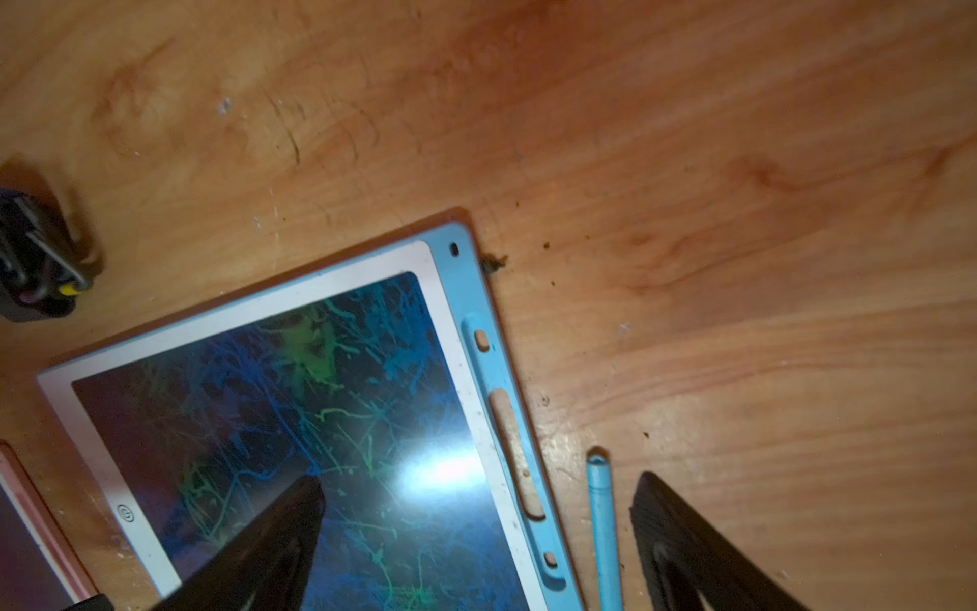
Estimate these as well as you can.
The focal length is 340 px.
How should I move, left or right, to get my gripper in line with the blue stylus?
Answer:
right
